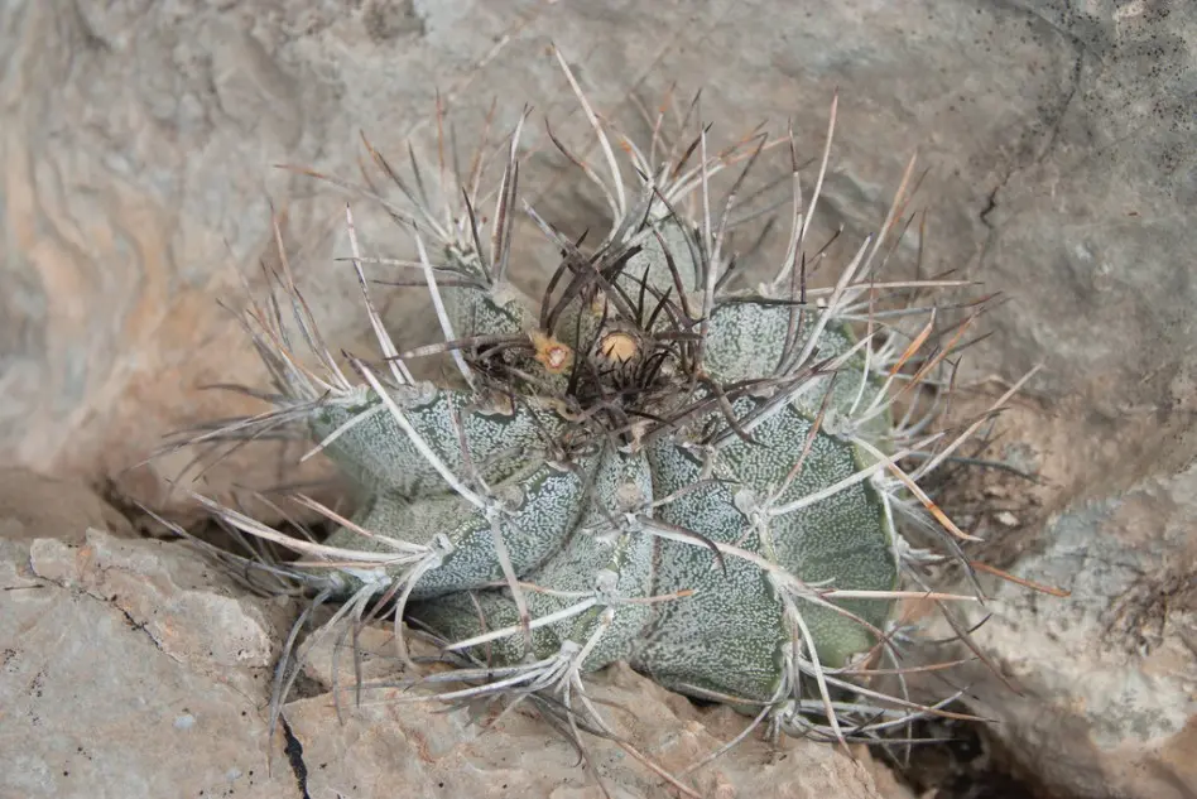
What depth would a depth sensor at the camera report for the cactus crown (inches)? I'd say 12.1in.
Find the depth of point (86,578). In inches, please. Estimated at 12.8in.
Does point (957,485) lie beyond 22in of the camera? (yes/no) No.
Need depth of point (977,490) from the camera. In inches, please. The camera is 14.9in from point (977,490).
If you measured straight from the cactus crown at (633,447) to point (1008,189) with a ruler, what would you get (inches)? About 4.9in.
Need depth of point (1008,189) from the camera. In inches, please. Roughly 14.6in from the viewpoint.
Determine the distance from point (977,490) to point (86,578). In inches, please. Somewhere around 8.0in.
